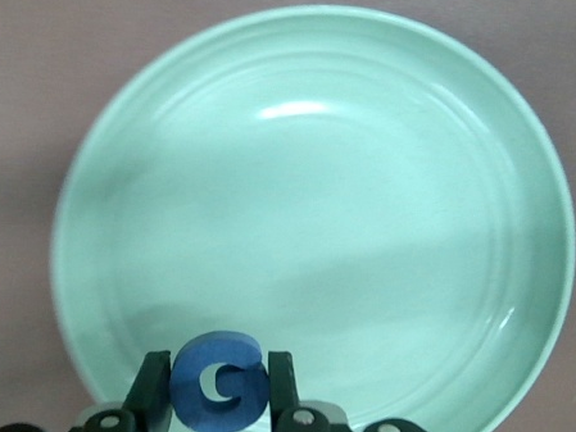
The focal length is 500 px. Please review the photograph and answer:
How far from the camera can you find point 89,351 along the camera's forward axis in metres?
0.19

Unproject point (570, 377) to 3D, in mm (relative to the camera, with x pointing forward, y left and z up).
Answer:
(239, -129, -74)

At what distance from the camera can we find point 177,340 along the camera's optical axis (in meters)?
0.21

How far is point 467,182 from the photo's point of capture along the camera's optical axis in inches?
8.17

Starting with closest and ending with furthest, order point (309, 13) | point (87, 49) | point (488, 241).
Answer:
point (309, 13), point (87, 49), point (488, 241)

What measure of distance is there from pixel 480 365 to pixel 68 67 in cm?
21.1

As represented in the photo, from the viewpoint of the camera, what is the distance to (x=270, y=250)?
0.21 meters

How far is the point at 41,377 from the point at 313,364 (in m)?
0.12

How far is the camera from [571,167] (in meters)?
0.22

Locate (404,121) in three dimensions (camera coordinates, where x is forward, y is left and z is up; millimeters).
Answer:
(201, -46, 38)

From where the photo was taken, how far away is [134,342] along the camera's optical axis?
20.8 centimetres

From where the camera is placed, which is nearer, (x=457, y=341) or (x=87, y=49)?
(x=87, y=49)

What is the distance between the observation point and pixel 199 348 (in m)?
0.15

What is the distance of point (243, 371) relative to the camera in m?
0.15

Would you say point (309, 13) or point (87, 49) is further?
point (87, 49)

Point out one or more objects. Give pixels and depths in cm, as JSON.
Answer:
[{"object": "pale green plate", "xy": [376, 209], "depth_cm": 20.9}]

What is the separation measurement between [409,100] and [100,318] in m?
0.15
